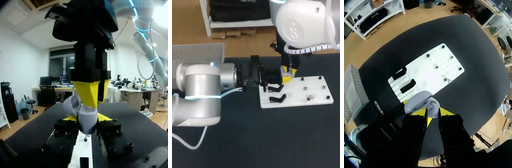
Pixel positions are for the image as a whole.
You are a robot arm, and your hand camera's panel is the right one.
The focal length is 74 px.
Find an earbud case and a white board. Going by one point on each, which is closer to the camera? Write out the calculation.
Earbud case: pixel (420, 100), depth ≈ 9.4 cm
White board: pixel (430, 70), depth ≈ 28.9 cm
Compare the depths: 9.4 < 28.9
Closer to the camera: earbud case
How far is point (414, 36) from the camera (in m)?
0.298
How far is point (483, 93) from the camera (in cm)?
32.1
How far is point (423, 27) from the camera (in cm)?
30.7
